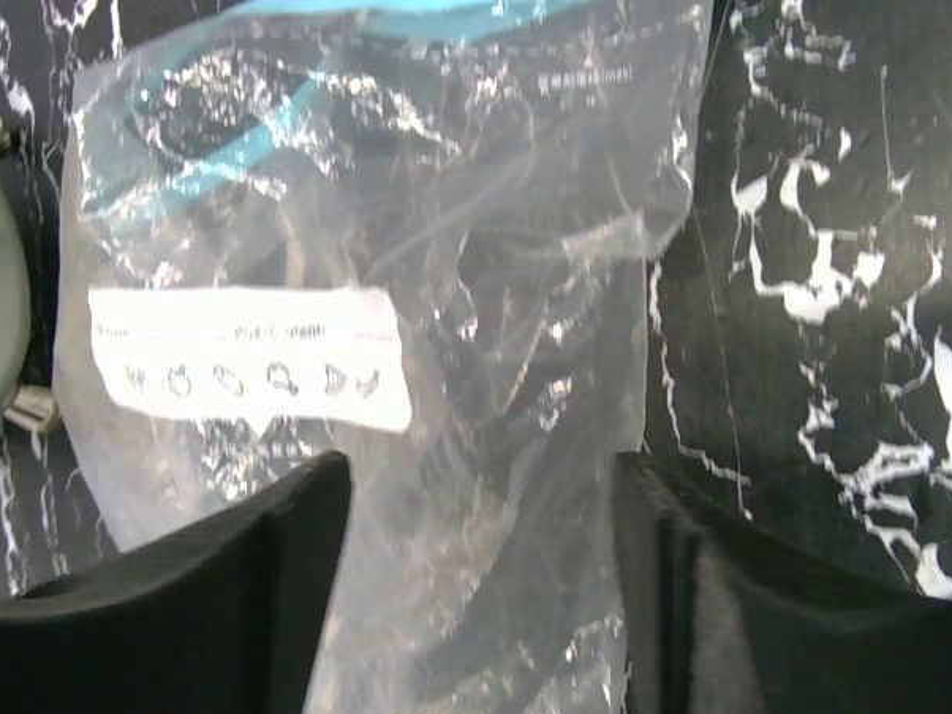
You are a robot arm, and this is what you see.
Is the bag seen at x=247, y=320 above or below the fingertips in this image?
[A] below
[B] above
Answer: B
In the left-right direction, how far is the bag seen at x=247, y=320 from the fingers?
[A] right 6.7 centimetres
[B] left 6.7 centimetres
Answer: B
